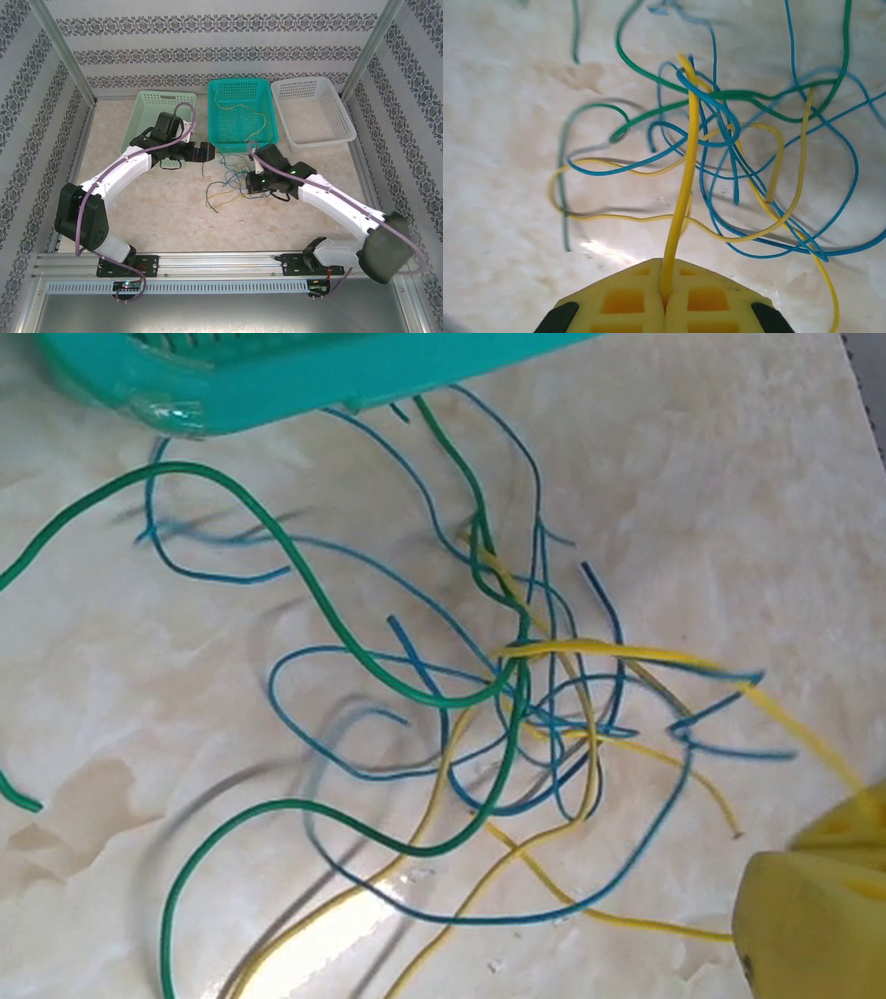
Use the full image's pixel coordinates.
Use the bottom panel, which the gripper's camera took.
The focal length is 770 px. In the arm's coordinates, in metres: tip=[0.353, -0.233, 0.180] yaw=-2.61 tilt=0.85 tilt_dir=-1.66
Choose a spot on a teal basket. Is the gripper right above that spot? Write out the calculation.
Teal basket: pixel (324, 350)
Going straight down, the gripper lands at: (47, 809)
Gap right in the picture ≈ 0.027 m
Gap up in the picture ≈ 0.105 m
Picture right, in the arm's axes = (cos(yaw), sin(yaw)) = (cos(-2.61), sin(-2.61)) = (-0.862, -0.507)
Picture up, in the arm's axes = (-sin(yaw), cos(yaw)) = (0.507, -0.862)
Move = gap right × picture right + gap up × picture up = 0.027 × (-0.862, -0.507) + 0.105 × (0.507, -0.862) = (0.030, -0.104) m
New position = tip + move = (0.353, -0.233) + (0.030, -0.104) = (0.383, -0.337) m
Length of the move = √(0.030² + (-0.104)²) = 0.108 m
Lined up (within 0.02 m)? 0.108 ≥ 0.02, so no
